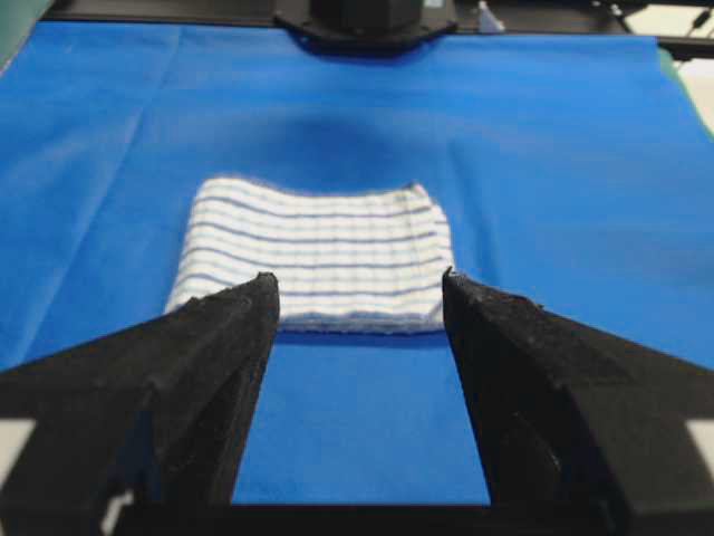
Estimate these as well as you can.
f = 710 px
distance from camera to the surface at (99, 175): 22.5 inches
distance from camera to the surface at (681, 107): 26.9 inches
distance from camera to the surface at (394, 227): 20.1 inches
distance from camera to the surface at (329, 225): 20.2 inches
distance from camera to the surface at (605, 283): 19.1 inches
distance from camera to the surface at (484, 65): 29.3 inches
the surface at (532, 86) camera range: 27.9 inches
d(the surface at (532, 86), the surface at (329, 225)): 12.4 inches
